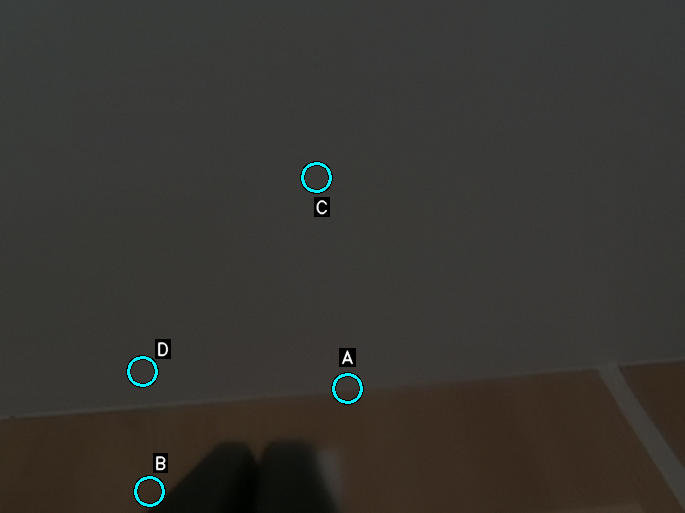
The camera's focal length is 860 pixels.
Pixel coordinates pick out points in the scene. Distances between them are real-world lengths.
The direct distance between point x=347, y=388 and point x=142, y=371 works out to 119 mm.
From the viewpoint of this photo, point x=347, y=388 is 502 mm away.
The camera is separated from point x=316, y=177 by 449 mm.
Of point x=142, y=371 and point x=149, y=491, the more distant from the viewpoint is point x=142, y=371.
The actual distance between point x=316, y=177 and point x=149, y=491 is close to 179 mm.
